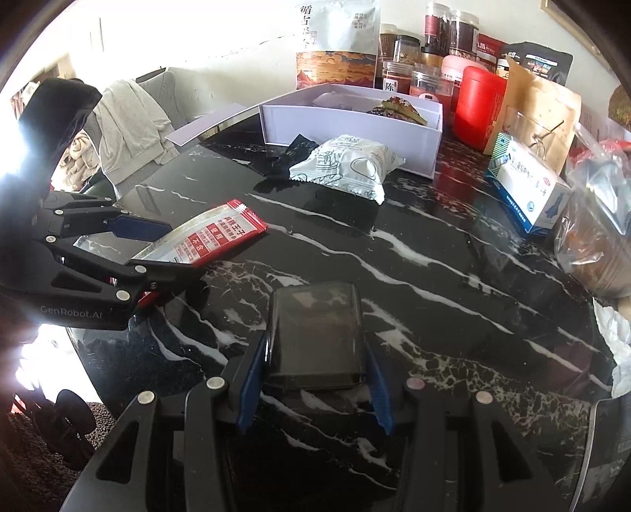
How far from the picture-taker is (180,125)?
76.5 cm

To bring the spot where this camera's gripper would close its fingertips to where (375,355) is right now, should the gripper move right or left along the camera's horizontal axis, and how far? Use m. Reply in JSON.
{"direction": "right", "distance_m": 0.024}

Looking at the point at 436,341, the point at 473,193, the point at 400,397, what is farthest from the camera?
the point at 473,193

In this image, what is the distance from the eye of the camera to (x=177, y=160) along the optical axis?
1.000 feet

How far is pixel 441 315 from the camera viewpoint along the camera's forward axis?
0.459 ft

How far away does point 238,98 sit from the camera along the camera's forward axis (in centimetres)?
72.7

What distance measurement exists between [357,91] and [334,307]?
1.503 ft

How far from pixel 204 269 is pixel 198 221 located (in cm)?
4.8

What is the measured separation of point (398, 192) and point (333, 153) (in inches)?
3.18

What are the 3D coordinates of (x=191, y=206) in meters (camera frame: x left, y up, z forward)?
(0.125, 0.068, 0.220)

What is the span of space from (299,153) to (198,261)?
0.170 m

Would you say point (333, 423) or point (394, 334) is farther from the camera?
point (394, 334)

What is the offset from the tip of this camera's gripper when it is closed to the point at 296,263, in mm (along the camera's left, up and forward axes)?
(13, 42, 40)

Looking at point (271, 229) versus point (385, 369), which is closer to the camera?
point (385, 369)

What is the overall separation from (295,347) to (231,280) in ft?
0.277

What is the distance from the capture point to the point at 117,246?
191 millimetres

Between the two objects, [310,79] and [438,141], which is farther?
[310,79]

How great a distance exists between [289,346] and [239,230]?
0.381ft

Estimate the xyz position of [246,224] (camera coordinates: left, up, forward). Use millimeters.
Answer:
(54, 39, 187)

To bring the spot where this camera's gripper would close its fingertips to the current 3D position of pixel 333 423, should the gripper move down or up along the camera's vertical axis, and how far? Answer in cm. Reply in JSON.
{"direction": "down", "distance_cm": 4.0}

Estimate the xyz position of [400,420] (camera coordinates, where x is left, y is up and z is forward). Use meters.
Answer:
(-0.027, -0.045, 0.061)

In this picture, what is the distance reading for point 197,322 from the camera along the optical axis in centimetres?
14.2

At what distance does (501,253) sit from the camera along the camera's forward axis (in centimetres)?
17.1

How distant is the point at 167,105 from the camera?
68.9 centimetres

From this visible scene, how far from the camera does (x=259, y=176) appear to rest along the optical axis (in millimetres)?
246

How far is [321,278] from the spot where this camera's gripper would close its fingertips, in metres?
0.045

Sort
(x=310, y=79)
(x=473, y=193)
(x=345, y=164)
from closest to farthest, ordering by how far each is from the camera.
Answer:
(x=345, y=164) → (x=473, y=193) → (x=310, y=79)
